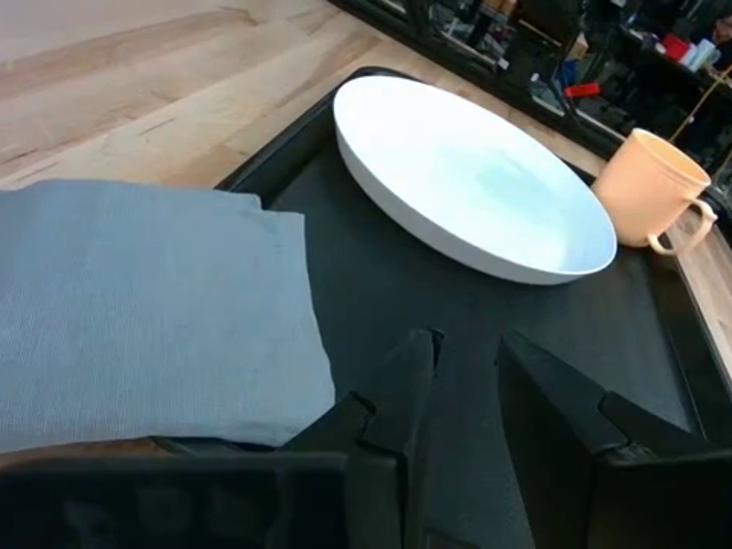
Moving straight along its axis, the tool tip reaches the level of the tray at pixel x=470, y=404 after 0.116 meters.
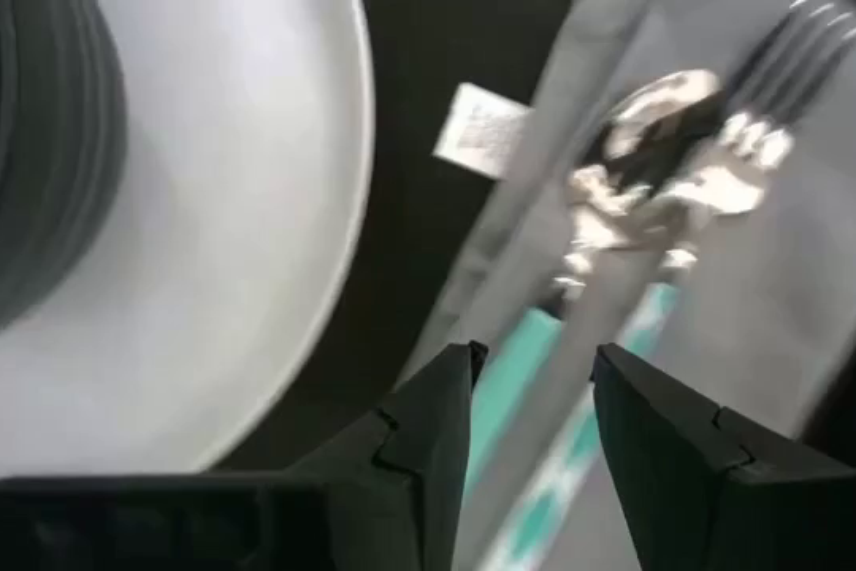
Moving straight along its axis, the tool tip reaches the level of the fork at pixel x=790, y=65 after 0.093 meters.
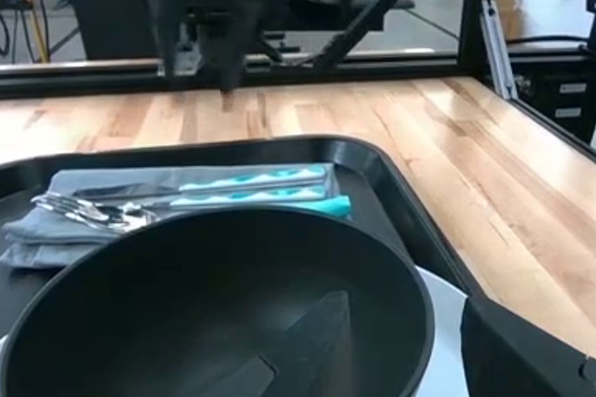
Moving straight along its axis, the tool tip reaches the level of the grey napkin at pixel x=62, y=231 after 0.225 meters.
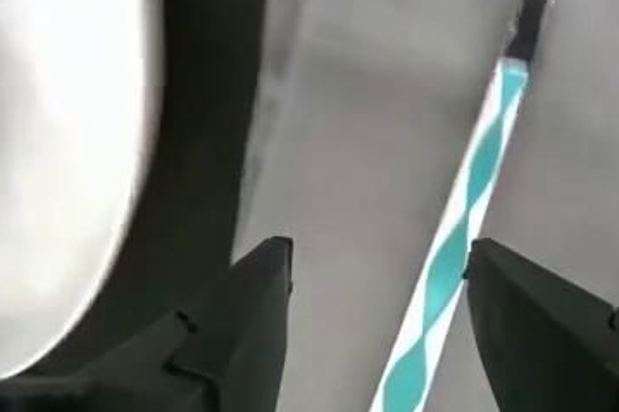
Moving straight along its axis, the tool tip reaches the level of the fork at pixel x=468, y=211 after 0.039 meters.
